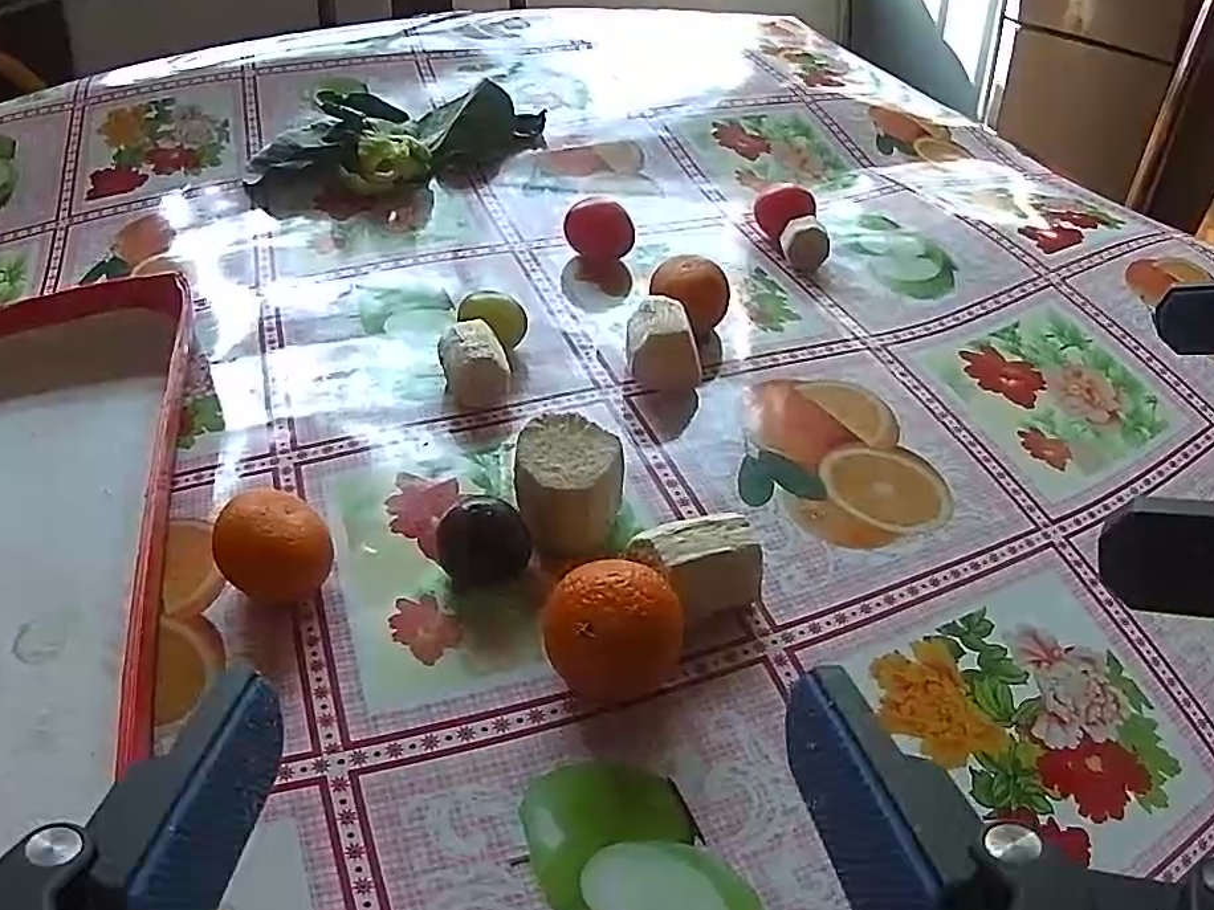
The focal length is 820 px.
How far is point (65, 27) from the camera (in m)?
1.295
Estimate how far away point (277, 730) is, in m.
0.111
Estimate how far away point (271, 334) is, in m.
0.341
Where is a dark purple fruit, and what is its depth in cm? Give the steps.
Position in the image: (488, 542)
Edge pixels: (437, 546), (531, 535)
Apparent size = sqrt((531 - 437)^2 + (546 - 535)^2) = 95 px
Actual size: about 2.7 cm
Distance = focal length * actual size / apparent size = 820 * 2.7 / 95 = 23.3 cm
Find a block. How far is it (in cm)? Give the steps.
Position in the image: (569, 464)
Edge pixels: (514, 484), (622, 484)
Apparent size = 622 - 514 = 108 px
Actual size: about 3.2 cm
Distance = focal length * actual size / apparent size = 820 * 3.2 / 108 = 24.3 cm
